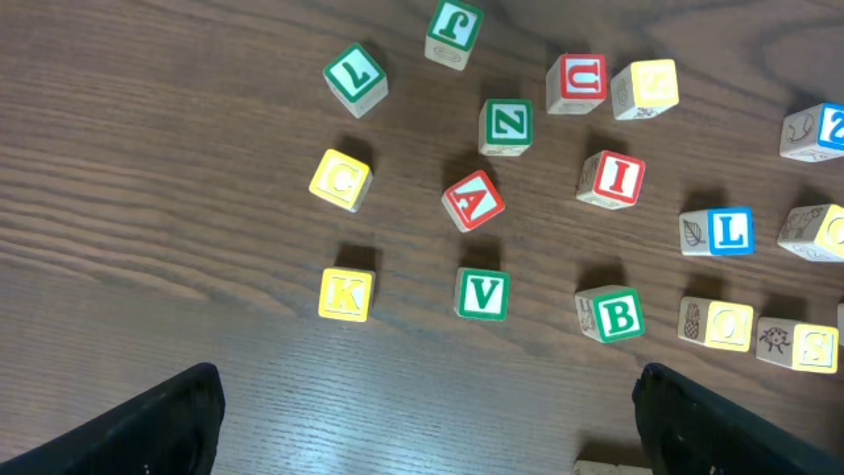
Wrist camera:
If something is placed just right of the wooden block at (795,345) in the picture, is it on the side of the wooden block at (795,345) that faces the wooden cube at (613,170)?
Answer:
No.
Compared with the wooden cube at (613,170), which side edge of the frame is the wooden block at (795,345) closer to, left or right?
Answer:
Right.
